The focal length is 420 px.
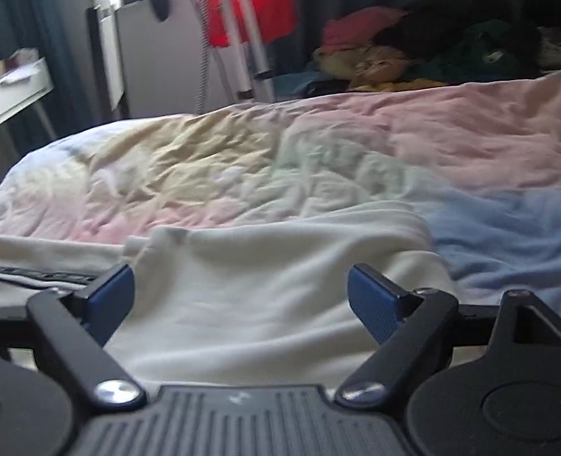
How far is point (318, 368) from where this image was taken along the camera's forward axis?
273mm

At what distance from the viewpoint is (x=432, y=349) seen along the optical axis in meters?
0.076

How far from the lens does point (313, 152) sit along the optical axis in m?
0.523

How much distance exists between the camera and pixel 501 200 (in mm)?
408

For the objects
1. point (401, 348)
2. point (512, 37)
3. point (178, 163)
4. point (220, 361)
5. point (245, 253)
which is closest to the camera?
point (401, 348)

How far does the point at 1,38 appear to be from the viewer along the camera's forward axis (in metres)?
1.638

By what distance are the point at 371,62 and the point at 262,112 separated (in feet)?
2.242

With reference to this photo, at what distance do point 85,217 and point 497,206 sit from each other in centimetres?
50.3

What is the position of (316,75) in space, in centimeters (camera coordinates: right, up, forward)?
(12.4, 49.0, 130.7)

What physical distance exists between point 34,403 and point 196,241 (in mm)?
330

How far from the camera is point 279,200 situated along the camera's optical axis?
1.511 ft

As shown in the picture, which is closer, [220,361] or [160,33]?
[220,361]

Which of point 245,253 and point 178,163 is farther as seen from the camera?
point 178,163

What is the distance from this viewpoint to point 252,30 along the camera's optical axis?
1155 millimetres

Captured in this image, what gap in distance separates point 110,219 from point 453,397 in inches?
20.53

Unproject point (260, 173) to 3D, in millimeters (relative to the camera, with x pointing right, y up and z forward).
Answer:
(-25, 67, 517)

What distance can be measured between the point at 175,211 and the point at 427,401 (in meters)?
0.457

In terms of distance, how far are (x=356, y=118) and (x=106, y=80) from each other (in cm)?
84.4

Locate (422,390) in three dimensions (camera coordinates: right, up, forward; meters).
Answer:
(0.022, -0.026, 0.060)

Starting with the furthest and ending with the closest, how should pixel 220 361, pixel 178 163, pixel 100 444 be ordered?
pixel 178 163 > pixel 220 361 > pixel 100 444

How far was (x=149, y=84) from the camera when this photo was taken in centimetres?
181.1

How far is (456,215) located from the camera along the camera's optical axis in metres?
0.404

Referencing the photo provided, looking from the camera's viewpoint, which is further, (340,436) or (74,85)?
(74,85)
